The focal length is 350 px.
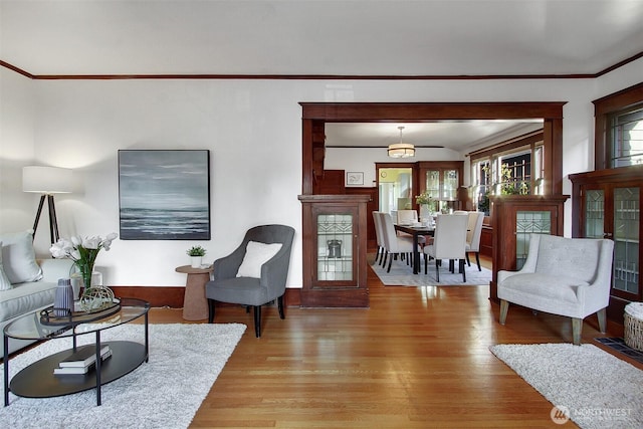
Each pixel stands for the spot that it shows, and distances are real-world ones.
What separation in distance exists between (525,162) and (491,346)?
5.03 meters

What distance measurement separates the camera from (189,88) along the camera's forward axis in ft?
12.7

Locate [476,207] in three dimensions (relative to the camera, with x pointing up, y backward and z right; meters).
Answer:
(0.16, -7.87, 3.53)

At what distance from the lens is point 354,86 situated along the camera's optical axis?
3885 millimetres

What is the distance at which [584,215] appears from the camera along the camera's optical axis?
3.71 metres

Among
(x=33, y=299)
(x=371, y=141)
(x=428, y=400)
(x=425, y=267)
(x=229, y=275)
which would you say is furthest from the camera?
(x=371, y=141)

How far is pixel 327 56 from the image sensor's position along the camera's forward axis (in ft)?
10.9

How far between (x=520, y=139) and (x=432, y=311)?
452 cm

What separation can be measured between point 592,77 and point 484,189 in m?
4.10

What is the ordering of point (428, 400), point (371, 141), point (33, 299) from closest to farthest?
point (428, 400) → point (33, 299) → point (371, 141)

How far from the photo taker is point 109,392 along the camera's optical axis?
209cm

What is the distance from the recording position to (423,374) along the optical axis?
7.76 ft

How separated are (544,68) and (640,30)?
85 cm

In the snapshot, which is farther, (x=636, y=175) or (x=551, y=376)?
(x=636, y=175)

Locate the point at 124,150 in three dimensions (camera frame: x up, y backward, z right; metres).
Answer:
(0.72, -3.87, -2.21)

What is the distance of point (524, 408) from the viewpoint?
197 centimetres

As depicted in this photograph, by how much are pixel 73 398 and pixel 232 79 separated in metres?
3.20

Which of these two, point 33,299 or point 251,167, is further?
point 251,167

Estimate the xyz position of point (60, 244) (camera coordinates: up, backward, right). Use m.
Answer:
(-0.20, -2.31, -1.74)

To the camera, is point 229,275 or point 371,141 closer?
point 229,275

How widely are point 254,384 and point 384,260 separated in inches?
178

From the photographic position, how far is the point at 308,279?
3867 millimetres

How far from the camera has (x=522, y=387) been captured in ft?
7.20
